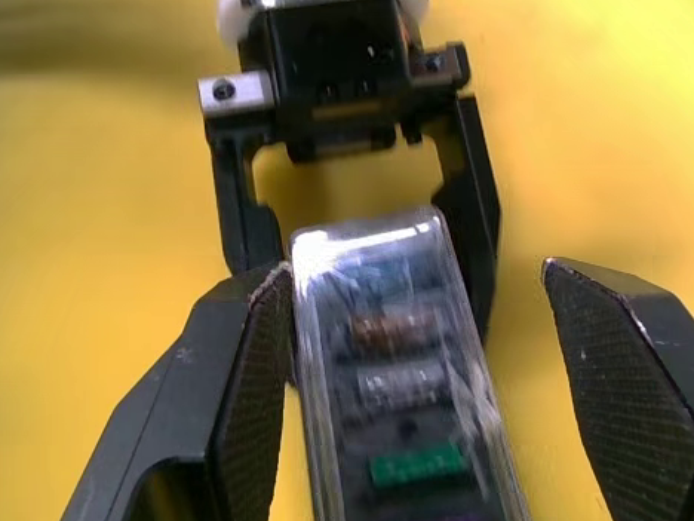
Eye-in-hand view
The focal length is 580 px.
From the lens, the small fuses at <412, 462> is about 4.8 inches away.
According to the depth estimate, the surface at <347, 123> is 6.7 inches from the camera.
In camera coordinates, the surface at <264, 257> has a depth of 6.2 inches.
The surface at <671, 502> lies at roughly 2.5 inches from the camera.
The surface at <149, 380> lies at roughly 2.7 inches from the camera.
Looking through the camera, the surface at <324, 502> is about 4.7 inches away.
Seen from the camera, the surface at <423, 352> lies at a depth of 5.2 inches.
